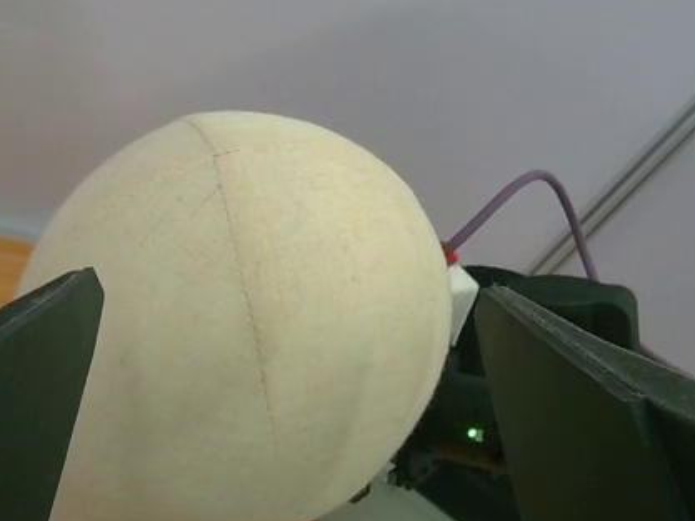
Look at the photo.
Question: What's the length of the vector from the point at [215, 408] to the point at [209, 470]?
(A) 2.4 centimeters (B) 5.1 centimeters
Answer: A

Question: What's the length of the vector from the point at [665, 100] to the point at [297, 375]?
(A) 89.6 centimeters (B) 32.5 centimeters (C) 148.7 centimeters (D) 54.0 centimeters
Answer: A

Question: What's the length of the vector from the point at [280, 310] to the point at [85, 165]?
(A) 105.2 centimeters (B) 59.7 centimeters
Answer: B

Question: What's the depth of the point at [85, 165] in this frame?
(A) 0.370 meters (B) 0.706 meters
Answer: B

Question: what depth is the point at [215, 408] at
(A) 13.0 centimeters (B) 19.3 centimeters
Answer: B

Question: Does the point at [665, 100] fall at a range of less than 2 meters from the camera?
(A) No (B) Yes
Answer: B

